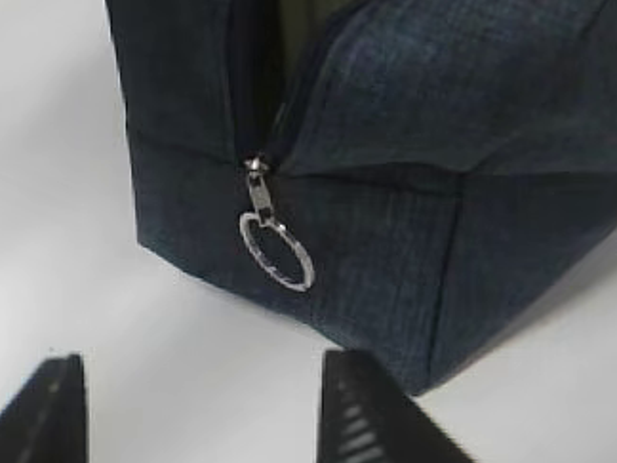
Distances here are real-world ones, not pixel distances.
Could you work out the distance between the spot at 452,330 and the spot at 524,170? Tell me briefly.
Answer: Close to 3 inches.
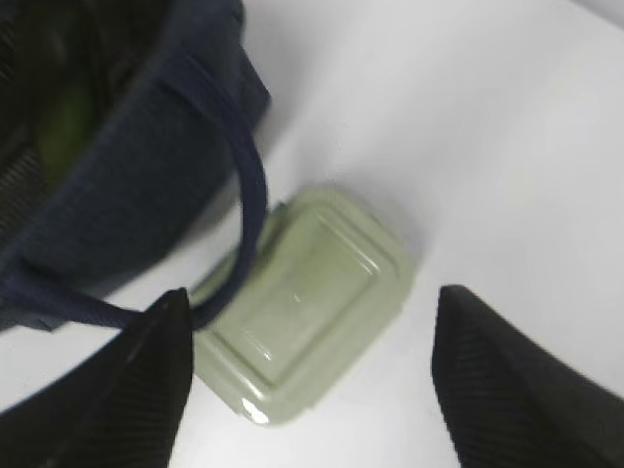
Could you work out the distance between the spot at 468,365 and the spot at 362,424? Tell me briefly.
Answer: Close to 11 inches.
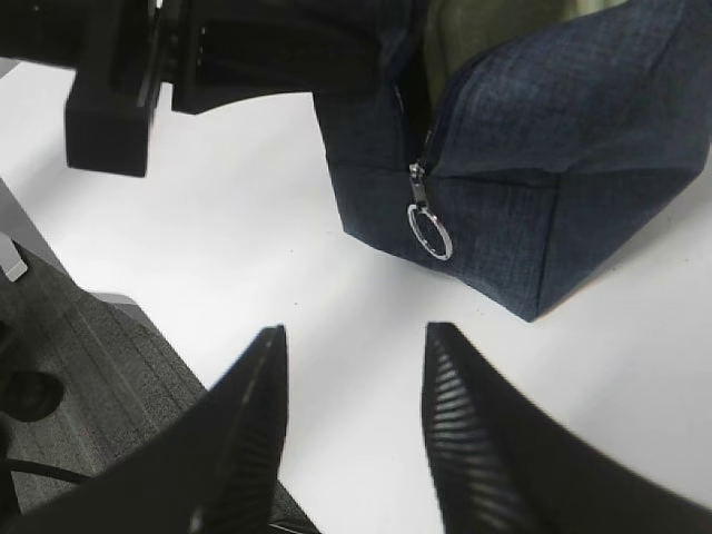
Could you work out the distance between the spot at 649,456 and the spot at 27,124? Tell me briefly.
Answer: Close to 25 inches.
